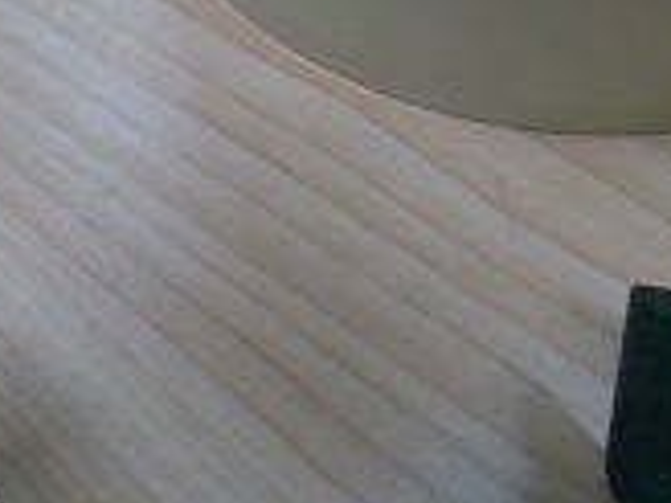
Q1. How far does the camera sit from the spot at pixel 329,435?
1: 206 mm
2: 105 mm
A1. 2

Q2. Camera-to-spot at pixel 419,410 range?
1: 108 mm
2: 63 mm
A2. 1

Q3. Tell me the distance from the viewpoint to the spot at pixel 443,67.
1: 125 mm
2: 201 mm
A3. 1

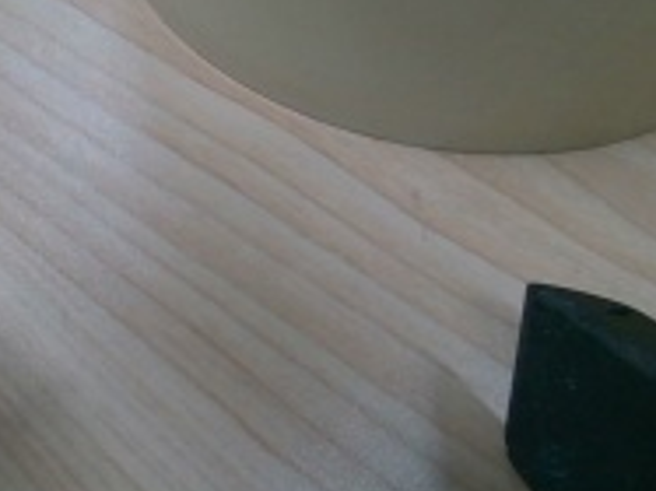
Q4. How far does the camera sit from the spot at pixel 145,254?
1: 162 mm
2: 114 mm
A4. 2

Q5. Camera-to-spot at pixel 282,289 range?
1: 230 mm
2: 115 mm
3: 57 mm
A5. 2

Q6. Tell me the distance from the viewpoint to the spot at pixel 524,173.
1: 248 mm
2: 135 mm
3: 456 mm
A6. 2

